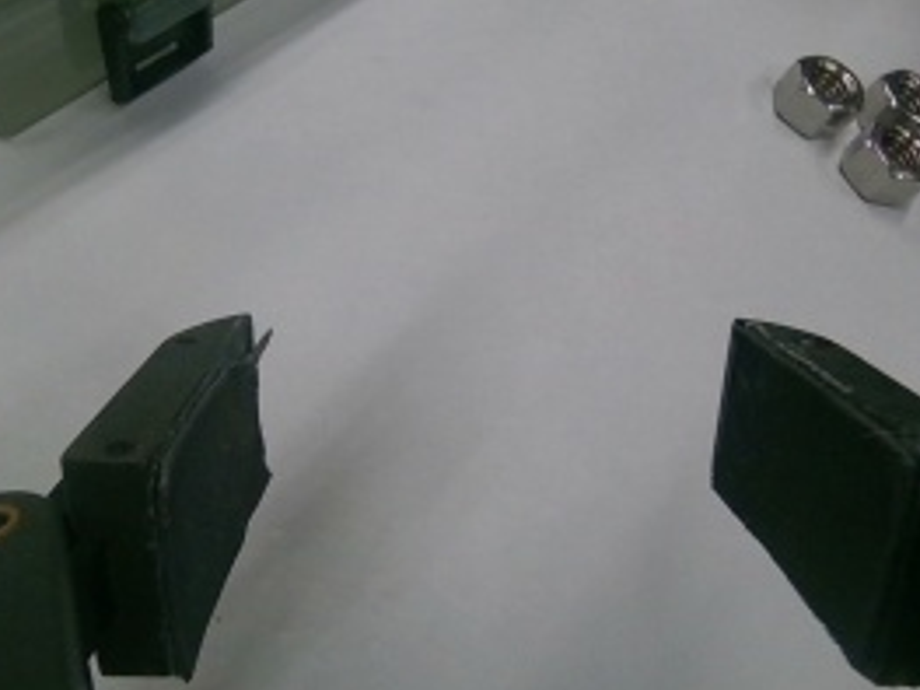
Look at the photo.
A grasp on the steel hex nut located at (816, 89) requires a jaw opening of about 0.02 m.
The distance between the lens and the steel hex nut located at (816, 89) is 0.21 m.
